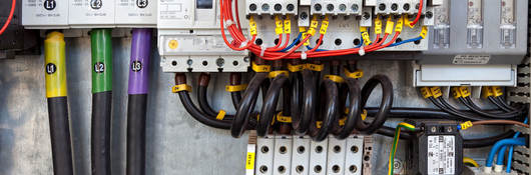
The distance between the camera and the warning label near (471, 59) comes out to 608 millimetres.
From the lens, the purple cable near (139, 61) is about 623 millimetres away.
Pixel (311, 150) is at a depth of 597 millimetres.
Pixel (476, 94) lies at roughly 641 millimetres from the camera.
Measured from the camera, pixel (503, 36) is 601 millimetres away.
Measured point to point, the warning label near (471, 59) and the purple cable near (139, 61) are 319 millimetres apart.
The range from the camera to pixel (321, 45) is 571 millimetres.
